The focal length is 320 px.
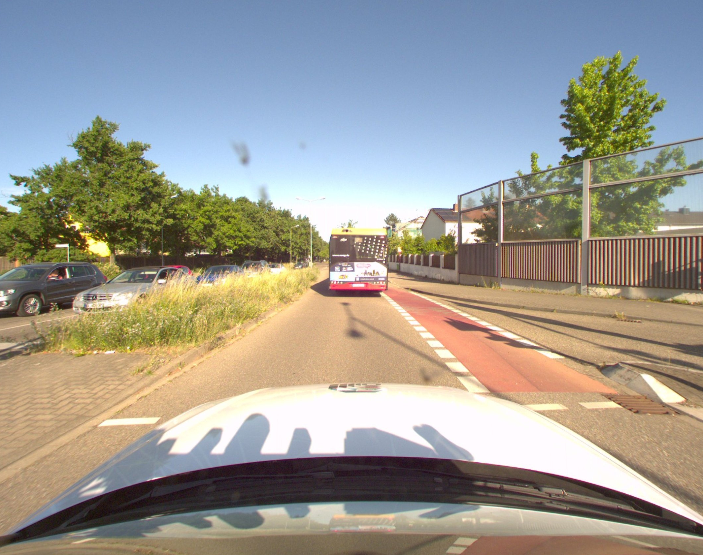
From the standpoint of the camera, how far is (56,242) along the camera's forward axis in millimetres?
26680

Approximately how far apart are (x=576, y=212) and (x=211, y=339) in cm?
1664

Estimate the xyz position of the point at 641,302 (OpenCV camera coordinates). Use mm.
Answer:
(9734, 816, 10836)

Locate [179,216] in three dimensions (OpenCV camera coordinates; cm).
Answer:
(-1911, -669, 3516)

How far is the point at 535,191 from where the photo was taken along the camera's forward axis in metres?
15.6

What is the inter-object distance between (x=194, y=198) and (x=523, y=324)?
3745 centimetres

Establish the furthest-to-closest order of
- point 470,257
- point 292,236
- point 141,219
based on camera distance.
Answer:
point 292,236, point 141,219, point 470,257

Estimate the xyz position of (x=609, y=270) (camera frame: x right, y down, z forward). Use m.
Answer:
(9.74, -0.27, 12.15)

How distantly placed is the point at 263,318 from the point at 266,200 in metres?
71.9

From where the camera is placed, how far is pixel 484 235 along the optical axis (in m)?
17.7

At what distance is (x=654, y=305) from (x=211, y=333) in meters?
13.0

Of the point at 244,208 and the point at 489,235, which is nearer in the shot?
the point at 489,235

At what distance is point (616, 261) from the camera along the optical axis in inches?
470

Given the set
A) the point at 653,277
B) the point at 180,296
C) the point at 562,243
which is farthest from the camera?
the point at 562,243

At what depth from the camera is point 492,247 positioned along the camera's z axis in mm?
16750

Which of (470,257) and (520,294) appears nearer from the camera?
(520,294)

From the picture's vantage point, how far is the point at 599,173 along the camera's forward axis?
1221 centimetres

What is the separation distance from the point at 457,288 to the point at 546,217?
18.1 ft

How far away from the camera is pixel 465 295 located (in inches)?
564

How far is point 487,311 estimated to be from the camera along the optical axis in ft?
34.2

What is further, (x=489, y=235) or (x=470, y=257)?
(x=470, y=257)

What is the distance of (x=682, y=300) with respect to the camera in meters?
10.6

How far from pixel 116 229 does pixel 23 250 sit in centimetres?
600
